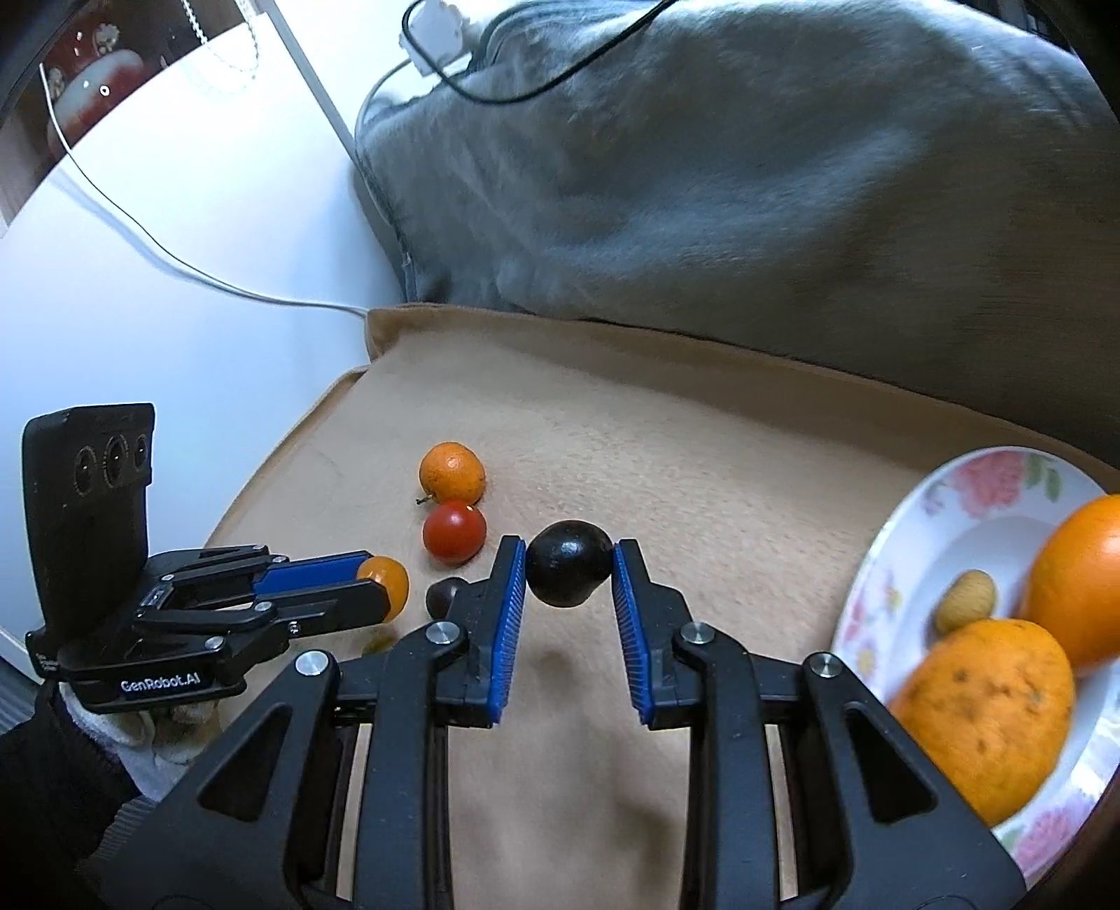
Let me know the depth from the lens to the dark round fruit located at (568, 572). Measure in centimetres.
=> 11.8 centimetres
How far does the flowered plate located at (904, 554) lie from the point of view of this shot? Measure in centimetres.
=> 11.2 centimetres
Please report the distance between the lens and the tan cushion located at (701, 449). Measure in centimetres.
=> 19.9 centimetres
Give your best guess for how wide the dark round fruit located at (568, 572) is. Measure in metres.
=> 0.028 metres
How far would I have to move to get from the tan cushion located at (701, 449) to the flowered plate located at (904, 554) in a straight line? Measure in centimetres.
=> 10.8 centimetres
